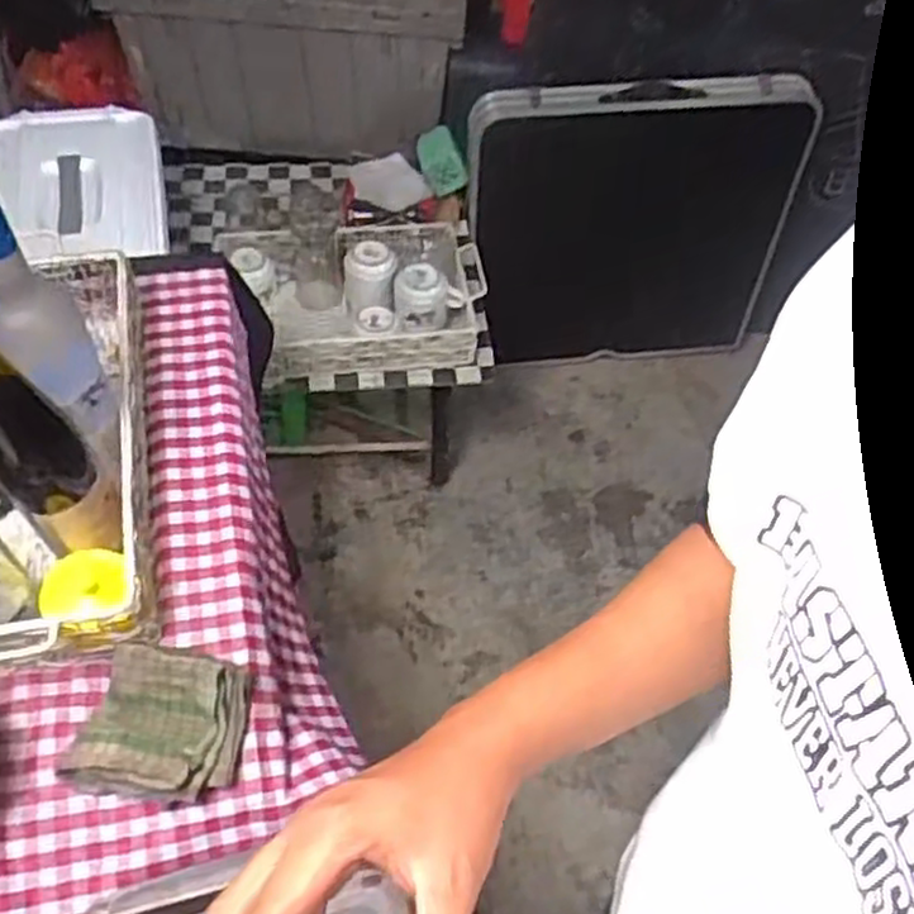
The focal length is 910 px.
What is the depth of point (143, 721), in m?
0.711
